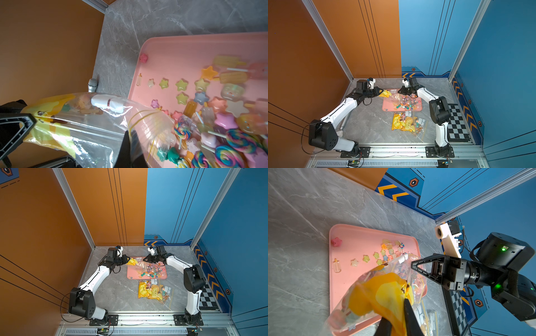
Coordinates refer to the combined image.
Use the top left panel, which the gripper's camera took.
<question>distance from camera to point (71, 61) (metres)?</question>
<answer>The camera is 0.551 m from point (71, 61).</answer>
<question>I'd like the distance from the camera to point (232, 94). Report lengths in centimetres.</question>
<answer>Roughly 13.6 cm.</answer>
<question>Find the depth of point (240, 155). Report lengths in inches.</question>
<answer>Point (240, 155) sits about 4.3 in away.</answer>
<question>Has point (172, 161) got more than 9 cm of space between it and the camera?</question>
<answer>yes</answer>
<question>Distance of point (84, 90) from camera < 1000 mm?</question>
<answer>yes</answer>
